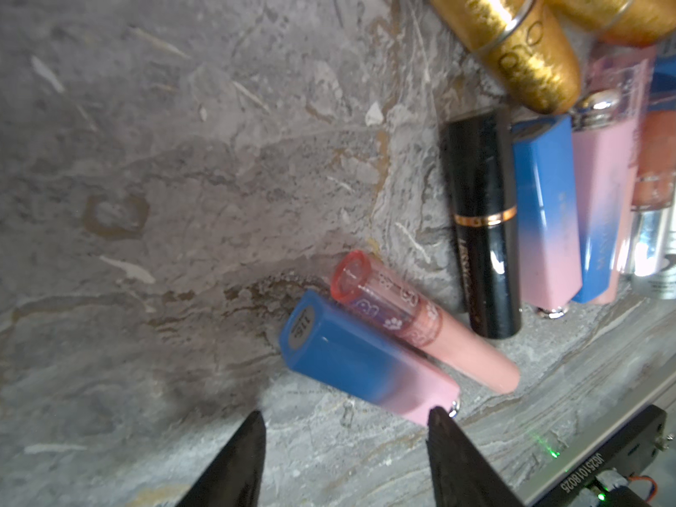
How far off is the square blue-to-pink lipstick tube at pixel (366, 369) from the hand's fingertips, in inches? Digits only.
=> 0.7
